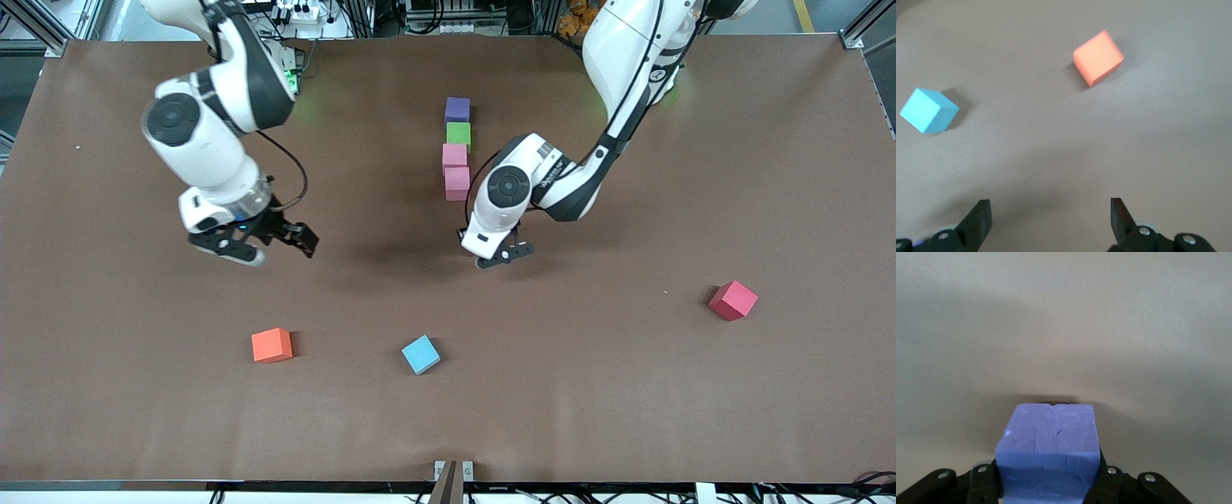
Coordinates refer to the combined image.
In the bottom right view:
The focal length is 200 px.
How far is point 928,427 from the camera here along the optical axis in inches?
7.50

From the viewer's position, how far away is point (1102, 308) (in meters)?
0.16

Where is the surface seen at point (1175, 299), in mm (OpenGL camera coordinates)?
(86, 63, -158)

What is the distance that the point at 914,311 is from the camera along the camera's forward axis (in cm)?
16.0

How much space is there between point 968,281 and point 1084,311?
0.299 ft

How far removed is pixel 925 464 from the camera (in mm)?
203

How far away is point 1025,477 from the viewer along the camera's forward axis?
0.11 m

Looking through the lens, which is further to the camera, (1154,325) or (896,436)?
(896,436)

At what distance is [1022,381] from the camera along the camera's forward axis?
0.18 m

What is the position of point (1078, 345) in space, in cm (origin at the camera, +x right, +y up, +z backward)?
(1.1, 2.8, -16.8)

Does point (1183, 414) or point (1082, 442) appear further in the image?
point (1183, 414)

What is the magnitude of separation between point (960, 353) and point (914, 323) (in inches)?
1.63

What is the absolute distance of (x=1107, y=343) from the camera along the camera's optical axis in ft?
0.55

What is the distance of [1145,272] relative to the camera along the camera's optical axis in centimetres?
15.3

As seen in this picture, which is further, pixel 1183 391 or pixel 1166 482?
pixel 1183 391

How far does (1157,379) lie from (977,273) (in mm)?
168
